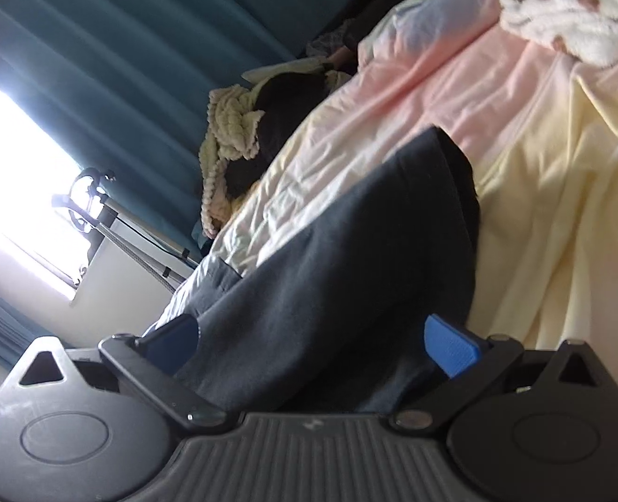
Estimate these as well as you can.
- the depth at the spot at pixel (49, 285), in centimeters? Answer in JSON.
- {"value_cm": 153.4}
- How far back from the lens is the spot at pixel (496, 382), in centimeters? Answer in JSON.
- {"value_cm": 6.9}
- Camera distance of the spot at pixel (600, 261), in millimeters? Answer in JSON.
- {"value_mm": 130}
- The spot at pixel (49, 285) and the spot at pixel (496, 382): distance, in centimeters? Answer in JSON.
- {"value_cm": 208.4}
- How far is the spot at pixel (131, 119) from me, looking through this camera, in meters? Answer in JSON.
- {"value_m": 1.335}
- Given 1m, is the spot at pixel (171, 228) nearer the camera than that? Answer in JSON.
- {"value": false}
